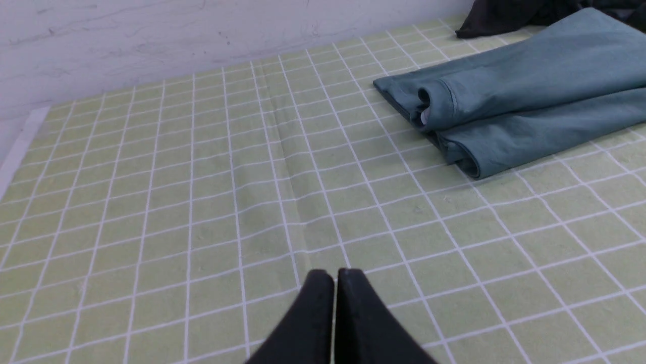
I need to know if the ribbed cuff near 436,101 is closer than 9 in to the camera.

No

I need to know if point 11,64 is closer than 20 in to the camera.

No

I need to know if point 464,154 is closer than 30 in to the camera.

Yes

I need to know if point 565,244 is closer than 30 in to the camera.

Yes

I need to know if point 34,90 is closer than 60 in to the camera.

Yes

